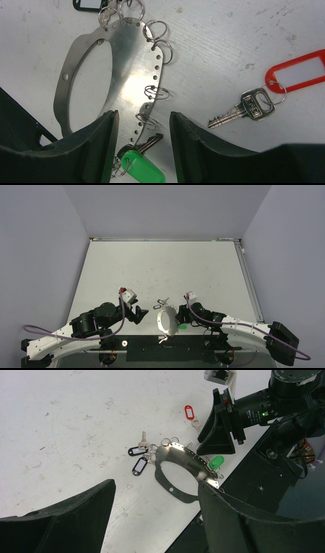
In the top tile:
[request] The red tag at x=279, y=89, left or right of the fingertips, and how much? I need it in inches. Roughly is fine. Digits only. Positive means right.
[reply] +4
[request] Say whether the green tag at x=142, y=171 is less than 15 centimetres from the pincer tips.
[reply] yes
